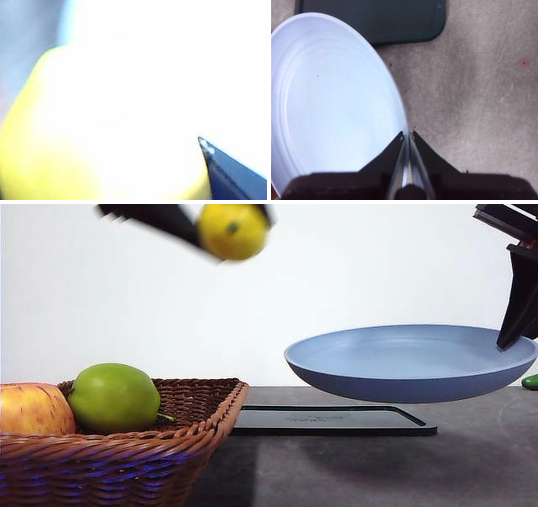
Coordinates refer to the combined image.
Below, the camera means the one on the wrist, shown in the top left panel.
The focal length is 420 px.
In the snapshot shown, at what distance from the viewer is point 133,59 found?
11.2 centimetres

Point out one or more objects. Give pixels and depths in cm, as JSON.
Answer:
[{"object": "lemon", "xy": [99, 188], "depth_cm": 9.0}]

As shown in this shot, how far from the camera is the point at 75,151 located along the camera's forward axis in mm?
91

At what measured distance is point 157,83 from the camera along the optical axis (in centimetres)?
10.9

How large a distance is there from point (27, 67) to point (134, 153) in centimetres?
24.8

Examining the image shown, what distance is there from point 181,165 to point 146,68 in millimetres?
26

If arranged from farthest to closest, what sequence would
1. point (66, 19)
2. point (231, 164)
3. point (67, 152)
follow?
point (66, 19), point (231, 164), point (67, 152)

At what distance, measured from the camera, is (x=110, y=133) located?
9.3 cm

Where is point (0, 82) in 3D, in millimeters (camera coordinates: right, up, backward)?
(-99, 13, -310)

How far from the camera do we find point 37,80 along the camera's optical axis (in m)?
0.103

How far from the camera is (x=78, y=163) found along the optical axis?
9.1 centimetres

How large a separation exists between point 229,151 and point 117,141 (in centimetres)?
27.4

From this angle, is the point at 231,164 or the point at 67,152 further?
the point at 231,164

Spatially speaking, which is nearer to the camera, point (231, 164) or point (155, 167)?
point (155, 167)

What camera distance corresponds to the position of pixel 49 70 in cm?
10.2

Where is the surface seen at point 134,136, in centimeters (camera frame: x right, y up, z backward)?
(0.0, -0.8, -9.5)

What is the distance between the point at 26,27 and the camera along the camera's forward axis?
1.080ft
